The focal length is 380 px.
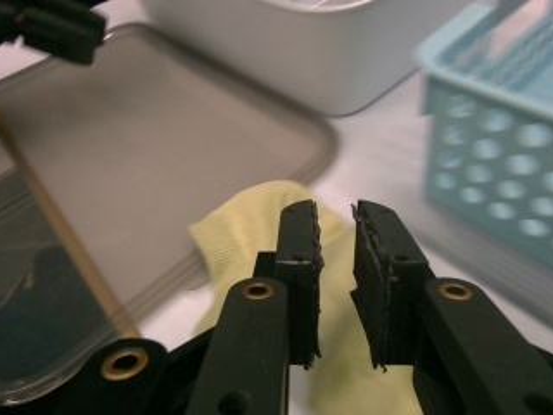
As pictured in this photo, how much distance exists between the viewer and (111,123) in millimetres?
302

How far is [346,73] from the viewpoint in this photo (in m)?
0.23

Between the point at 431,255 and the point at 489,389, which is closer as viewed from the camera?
the point at 489,389

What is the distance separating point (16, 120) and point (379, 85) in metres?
0.30

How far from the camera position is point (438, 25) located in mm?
257

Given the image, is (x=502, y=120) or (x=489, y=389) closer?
(x=489, y=389)

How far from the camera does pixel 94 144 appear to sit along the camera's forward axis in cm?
28.9

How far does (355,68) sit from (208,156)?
112 millimetres

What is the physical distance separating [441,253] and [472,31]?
105 mm

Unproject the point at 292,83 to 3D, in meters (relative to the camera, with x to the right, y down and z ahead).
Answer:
(0.012, -0.086, 0.262)

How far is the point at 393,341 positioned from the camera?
0.243ft

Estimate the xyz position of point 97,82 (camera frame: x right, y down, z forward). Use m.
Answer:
(-0.160, -0.113, 0.348)

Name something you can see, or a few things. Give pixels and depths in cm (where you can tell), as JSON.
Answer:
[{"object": "blue perforated basket", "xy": [543, 147], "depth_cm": 13.1}, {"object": "pale yellow cloth", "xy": [232, 234], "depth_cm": 19.3}, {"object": "clear plastic bag", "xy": [23, 286]}]

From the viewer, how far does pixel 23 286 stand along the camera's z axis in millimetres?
215

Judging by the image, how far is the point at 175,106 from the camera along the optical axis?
303mm

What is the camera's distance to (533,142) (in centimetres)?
13.2

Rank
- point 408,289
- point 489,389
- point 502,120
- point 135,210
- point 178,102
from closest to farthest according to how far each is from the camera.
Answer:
point 489,389 → point 408,289 → point 502,120 → point 135,210 → point 178,102

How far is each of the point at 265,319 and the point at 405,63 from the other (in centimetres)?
25.1
